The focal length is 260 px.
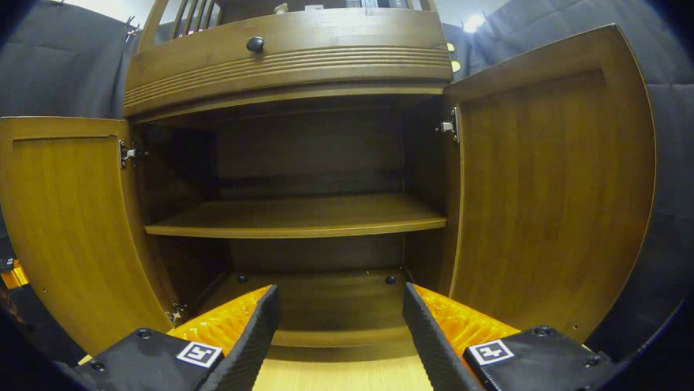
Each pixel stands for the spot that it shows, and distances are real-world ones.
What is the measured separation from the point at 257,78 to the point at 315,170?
0.767ft

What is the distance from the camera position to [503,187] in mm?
139

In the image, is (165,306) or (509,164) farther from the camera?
(165,306)

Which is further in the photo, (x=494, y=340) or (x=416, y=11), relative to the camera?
(x=416, y=11)

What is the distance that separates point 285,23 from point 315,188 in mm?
284

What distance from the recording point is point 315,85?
177mm

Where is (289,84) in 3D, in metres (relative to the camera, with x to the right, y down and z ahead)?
(-0.044, -0.097, 0.175)

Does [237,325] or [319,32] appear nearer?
[237,325]

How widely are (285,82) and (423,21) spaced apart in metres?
0.135

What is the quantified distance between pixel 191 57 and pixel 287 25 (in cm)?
9.2

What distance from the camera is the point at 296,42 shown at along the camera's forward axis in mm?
163

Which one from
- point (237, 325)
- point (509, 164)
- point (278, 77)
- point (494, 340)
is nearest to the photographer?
point (494, 340)

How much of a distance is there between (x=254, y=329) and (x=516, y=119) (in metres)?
0.181

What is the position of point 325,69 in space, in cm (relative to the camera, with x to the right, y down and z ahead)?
(-1.6, -10.8, 17.0)

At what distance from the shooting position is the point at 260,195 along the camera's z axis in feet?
1.317

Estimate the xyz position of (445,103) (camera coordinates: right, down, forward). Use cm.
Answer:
(8.5, -8.9, 19.2)

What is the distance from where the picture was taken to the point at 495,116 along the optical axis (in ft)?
0.440

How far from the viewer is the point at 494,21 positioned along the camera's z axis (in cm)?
76.9

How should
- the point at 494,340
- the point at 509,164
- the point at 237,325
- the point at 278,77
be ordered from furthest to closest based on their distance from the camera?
the point at 278,77
the point at 509,164
the point at 237,325
the point at 494,340

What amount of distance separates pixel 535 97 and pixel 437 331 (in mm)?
136

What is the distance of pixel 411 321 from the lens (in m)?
0.122

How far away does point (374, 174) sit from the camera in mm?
397

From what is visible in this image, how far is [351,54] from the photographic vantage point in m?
0.167
